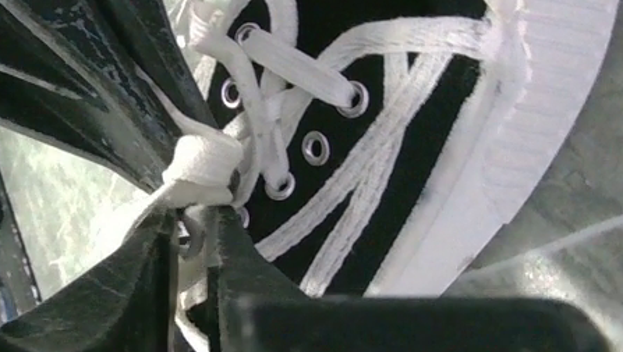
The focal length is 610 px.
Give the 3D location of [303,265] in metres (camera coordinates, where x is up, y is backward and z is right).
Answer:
(-0.021, -0.149, -0.003)

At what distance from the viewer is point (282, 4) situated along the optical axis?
0.158m

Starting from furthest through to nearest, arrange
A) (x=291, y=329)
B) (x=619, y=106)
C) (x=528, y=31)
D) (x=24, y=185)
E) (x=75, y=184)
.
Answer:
(x=24, y=185)
(x=75, y=184)
(x=619, y=106)
(x=528, y=31)
(x=291, y=329)

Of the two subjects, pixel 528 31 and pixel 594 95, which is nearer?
pixel 528 31

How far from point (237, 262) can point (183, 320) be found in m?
0.061

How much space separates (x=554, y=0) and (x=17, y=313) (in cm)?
47.2

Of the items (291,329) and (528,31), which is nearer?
(291,329)

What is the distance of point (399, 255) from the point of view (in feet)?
0.473

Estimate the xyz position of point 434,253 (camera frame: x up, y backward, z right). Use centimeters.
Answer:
(-1.8, -14.9, 2.8)

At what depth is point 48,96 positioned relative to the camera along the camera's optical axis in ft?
0.477

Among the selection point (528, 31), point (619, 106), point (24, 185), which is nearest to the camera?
point (528, 31)

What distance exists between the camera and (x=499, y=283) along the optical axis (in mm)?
168

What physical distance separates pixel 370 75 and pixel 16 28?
3.23 inches

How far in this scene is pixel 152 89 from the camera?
0.417 feet

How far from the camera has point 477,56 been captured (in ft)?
0.417

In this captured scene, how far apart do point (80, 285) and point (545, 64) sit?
0.100 meters

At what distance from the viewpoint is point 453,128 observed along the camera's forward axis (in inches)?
5.22

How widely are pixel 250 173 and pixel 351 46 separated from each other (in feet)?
0.134

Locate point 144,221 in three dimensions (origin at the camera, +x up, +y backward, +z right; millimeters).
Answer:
(-10, -128, -36)

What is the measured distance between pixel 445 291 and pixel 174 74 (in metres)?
0.099

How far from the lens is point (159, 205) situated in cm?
13.4

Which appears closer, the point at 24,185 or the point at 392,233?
the point at 392,233

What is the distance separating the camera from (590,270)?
15.3cm
